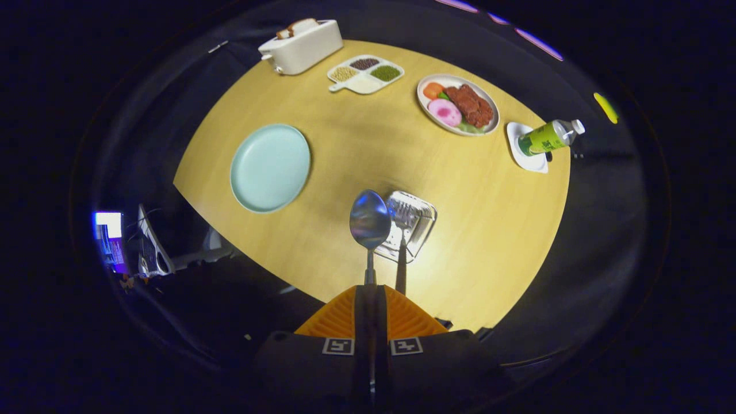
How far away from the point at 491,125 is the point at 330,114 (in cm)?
36.5

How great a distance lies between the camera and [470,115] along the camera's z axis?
0.307 meters

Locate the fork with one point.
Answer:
(402, 252)

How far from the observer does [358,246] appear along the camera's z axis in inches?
13.25

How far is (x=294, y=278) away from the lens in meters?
0.341

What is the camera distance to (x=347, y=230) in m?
0.338

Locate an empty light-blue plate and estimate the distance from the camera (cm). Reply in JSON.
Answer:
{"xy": [270, 167], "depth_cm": 35.0}

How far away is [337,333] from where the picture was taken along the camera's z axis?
0.074 m

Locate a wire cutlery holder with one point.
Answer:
(416, 226)

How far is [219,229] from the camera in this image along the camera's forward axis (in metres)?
0.353

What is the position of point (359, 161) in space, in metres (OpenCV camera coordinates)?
(-0.026, -0.116, 0.345)

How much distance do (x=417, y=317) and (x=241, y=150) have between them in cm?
46.6

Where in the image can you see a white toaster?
(301,45)

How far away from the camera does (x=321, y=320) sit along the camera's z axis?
0.278 ft

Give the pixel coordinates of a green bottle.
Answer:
(548,136)

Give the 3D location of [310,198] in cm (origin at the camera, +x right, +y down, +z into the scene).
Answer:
(-11.9, -3.5, 34.5)

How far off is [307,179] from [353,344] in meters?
0.341

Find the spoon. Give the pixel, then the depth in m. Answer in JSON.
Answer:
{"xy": [369, 219], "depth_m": 0.165}

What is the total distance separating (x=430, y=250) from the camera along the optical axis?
1.093ft

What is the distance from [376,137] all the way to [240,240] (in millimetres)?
389
